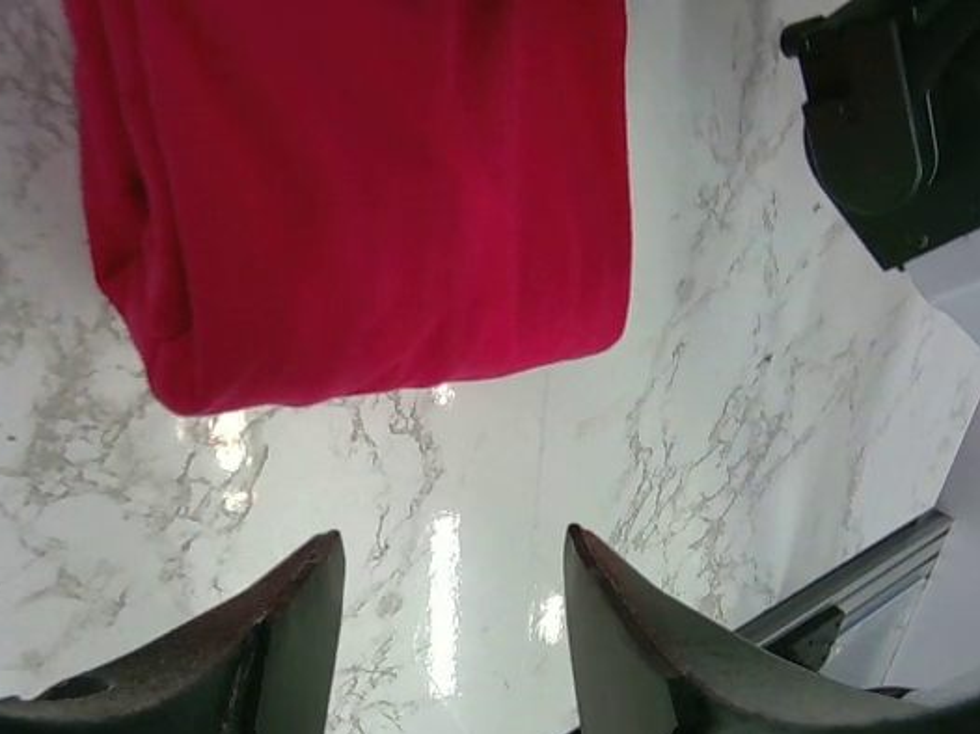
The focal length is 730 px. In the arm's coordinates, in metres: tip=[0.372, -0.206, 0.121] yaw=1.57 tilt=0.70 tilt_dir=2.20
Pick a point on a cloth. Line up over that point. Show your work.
Cloth: at (358, 196)
Going straight down, the gripper lands at: (254, 374)
Offset right in the picture ≈ 0.006 m
Offset up in the picture ≈ 0.061 m
Picture right, in the arm's axes = (cos(yaw), sin(yaw)) = (cos(1.57), sin(1.57)) = (0.001, 1.000)
Picture up, in the arm's axes = (-sin(yaw), cos(yaw)) = (-1.000, 0.001)
Move = offset right × picture right + offset up × picture up = 0.006 × (0.001, 1.000) + 0.061 × (-1.000, 0.001) = (-0.061, 0.006) m
Target = tip + move = (0.372, -0.206) + (-0.061, 0.006) = (0.311, -0.200) m
Distance to move = √((-0.061)² + 0.006²) = 0.061 m
Lined up before the move (within 0.02 m)? 0.061 ≥ 0.02, so no
